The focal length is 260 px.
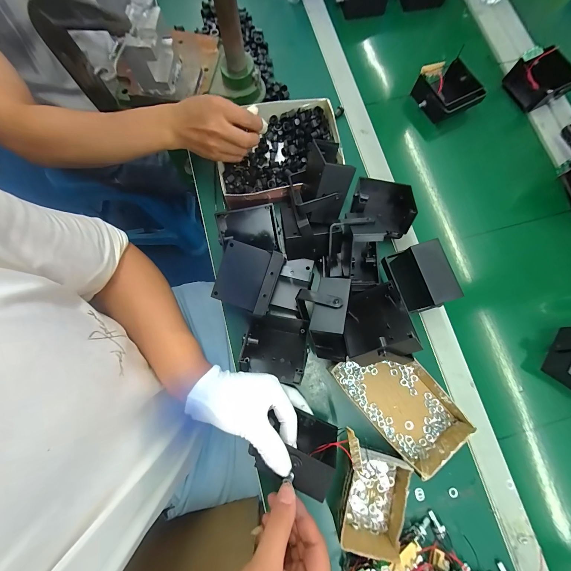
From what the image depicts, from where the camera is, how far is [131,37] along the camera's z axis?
364mm

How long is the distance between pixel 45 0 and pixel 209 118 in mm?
261

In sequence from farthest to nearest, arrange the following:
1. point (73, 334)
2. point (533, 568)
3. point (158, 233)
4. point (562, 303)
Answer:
point (158, 233)
point (562, 303)
point (533, 568)
point (73, 334)

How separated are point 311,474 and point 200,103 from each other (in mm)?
462

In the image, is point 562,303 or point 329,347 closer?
point 329,347

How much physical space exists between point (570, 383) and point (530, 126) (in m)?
0.465

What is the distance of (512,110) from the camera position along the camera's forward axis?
510mm

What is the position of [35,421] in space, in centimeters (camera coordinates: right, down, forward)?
(-16.4, 8.9, 17.0)

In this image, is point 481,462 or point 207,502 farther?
point 207,502

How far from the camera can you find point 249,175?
448mm

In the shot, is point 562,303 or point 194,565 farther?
point 562,303

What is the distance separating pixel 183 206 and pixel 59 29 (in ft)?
1.910

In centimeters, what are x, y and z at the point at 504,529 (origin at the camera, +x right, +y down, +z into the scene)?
(29.0, 32.4, 34.3)

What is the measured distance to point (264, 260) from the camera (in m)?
0.335

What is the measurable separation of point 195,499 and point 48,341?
1.520 feet

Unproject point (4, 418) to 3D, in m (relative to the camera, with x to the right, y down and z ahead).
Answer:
(-0.169, 0.080, 0.156)

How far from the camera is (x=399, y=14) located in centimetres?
55.3

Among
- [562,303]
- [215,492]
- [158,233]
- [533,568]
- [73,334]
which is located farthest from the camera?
[158,233]

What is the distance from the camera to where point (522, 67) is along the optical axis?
48.0cm

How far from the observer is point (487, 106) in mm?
531

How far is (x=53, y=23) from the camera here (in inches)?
14.43

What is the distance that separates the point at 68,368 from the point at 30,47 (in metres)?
0.559

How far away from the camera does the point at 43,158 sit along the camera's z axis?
381mm
